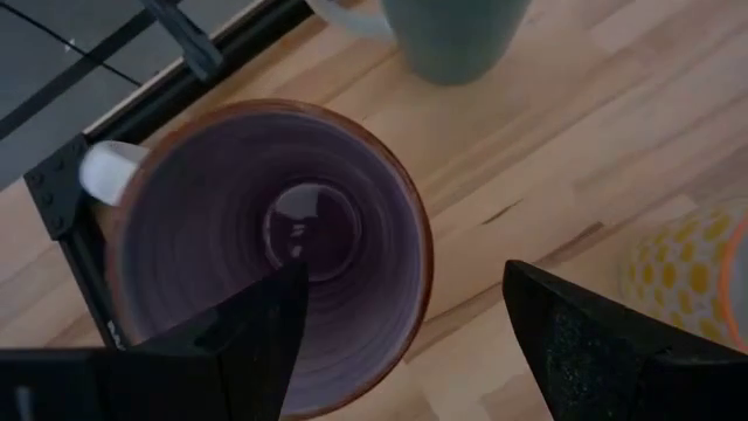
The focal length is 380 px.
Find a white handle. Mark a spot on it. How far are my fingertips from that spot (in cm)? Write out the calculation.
Where the fingertips would meet: at (412, 280), depth ≈ 11.0 cm
White handle: at (108, 171), depth ≈ 25.2 cm
Forward = object depth - fingertip depth = 25.2 - 11.0 = 14.2 cm
Right of the fingertips ≈ -19.1 cm
Down from the fingertips ≈ -4.8 cm
Straight-line distance = √(forward² + right² + down²) = √(14.2² + (-19.1)² + (-4.8)²) = 24.3 cm
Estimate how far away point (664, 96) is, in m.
0.24
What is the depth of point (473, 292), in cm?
24.8
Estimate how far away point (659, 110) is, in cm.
23.9
